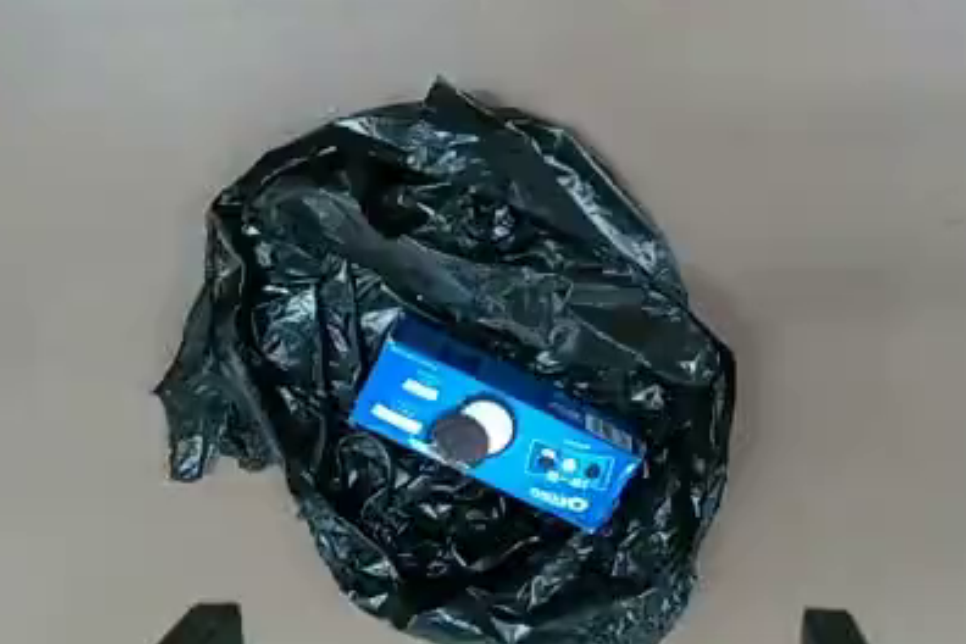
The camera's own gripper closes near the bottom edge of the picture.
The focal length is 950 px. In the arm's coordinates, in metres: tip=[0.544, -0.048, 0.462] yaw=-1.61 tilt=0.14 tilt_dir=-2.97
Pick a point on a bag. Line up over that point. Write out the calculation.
Bag: at (476, 206)
Spot straight below the gripper: (553, 228)
Error right in the picture ≈ -0.042 m
Error up in the picture ≈ 0.012 m
Picture right, in the arm's axes = (cos(yaw), sin(yaw)) = (cos(-1.61), sin(-1.61)) = (-0.039, -0.999)
Picture up, in the arm's axes = (-sin(yaw), cos(yaw)) = (0.999, -0.039)
Move = error right * picture right + error up * picture up = -0.042 * (-0.039, -0.999) + 0.012 * (0.999, -0.039) = (0.014, 0.041) m
New position = tip + move = (0.544, -0.048) + (0.014, 0.041) = (0.558, -0.007) m
Distance to move = sqrt(0.014^2 + 0.041^2) = 0.043 m
Lined up already (within 0.02 m)? 0.043 >= 0.02, so no
